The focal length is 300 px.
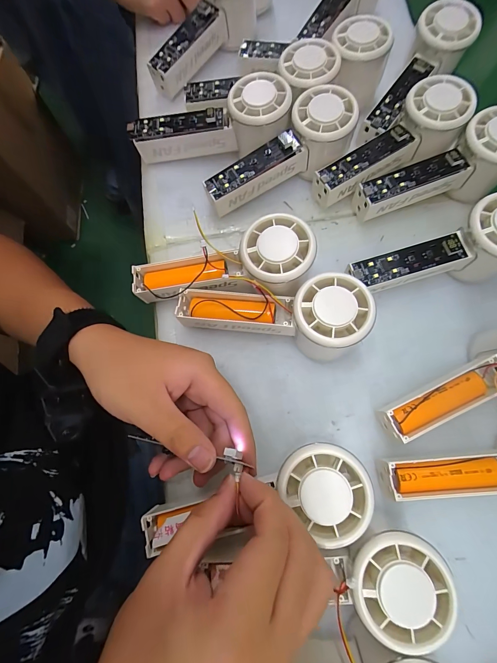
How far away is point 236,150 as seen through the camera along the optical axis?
311mm

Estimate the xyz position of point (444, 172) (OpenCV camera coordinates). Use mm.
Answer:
(176, -143, 272)

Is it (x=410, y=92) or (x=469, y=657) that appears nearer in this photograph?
(x=469, y=657)

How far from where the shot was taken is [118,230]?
113.1 centimetres

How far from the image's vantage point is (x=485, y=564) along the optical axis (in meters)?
0.227

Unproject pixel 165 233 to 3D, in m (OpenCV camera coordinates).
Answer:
(-0.084, -0.099, 0.306)

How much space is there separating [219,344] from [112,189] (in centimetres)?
104.9

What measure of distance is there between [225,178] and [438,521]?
335 mm

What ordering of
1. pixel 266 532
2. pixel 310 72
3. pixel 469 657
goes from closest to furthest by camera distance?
pixel 266 532, pixel 469 657, pixel 310 72

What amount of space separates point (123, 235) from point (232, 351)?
1052 mm

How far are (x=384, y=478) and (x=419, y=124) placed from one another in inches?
12.02

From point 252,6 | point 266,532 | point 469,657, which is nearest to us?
point 266,532

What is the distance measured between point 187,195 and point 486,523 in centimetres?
39.0

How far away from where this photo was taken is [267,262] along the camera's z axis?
0.228 metres

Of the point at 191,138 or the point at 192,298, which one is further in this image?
the point at 191,138

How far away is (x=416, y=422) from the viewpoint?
0.229 meters

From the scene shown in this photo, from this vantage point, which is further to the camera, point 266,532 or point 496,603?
point 496,603

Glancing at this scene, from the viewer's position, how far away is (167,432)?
0.184 meters

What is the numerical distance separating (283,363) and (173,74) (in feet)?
1.074

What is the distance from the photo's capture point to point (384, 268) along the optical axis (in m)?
0.254

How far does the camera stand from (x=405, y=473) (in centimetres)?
21.8

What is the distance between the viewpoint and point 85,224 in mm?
1145

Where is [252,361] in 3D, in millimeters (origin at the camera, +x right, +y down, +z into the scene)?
(3, 26, 263)
